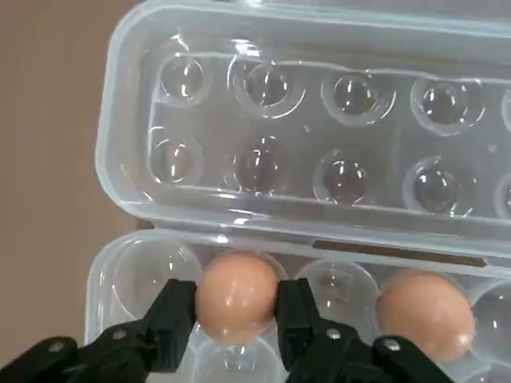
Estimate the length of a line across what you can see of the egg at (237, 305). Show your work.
True size ≈ 3.7 cm
Opposite edges: (237, 252), (237, 343)
Apparent size = 343 - 252 = 91 px
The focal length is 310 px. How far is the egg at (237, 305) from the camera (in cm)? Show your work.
Distance from the camera = focal length · true size / apparent size = 310 · 3.7 / 91 = 12.6 cm
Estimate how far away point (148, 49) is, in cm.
16.3
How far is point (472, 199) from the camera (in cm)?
16.3
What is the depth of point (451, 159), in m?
0.162
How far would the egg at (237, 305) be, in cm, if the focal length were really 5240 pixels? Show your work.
Distance from the camera = focal length · true size / apparent size = 5240 · 3.7 / 91 = 213.1 cm
